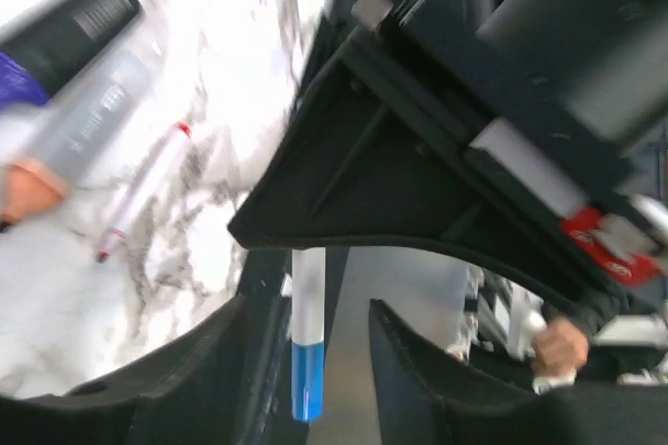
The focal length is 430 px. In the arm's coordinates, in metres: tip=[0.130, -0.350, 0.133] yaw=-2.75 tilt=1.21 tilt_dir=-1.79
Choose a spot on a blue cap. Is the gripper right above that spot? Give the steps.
Blue cap: pixel (308, 357)
Spot straight below the gripper: (116, 290)
Error right in the picture ≈ 0.011 m
Error up in the picture ≈ -0.021 m
Picture right, in the arm's axes = (cos(yaw), sin(yaw)) = (cos(-2.75), sin(-2.75)) = (-0.924, -0.382)
Picture up, in the arm's axes = (-sin(yaw), cos(yaw)) = (0.382, -0.924)
Move = error right * picture right + error up * picture up = 0.011 * (-0.924, -0.382) + (-0.021) * (0.382, -0.924) = (-0.018, 0.015) m
Target = tip + move = (0.130, -0.350) + (-0.018, 0.015) = (0.112, -0.335) m
Length of the move = sqrt((-0.018)^2 + 0.015^2) = 0.023 m
Lined up (within 0.02 m)? 0.023 >= 0.02, so no
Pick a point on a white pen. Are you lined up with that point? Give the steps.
White pen: pixel (176, 145)
Spot straight below the gripper: (116, 290)
Error right in the picture ≈ 0.029 m
Error up in the picture ≈ 0.077 m
Picture right, in the arm's axes = (cos(yaw), sin(yaw)) = (cos(-2.75), sin(-2.75)) = (-0.924, -0.382)
Picture up, in the arm's axes = (-sin(yaw), cos(yaw)) = (0.382, -0.924)
Move = error right * picture right + error up * picture up = 0.029 * (-0.924, -0.382) + 0.077 * (0.382, -0.924) = (0.003, -0.082) m
Target = tip + move = (0.130, -0.350) + (0.003, -0.082) = (0.133, -0.432) m
Length of the move = sqrt(0.003^2 + (-0.082)^2) = 0.082 m
Lined up (within 0.02 m)? 0.082 >= 0.02, so no
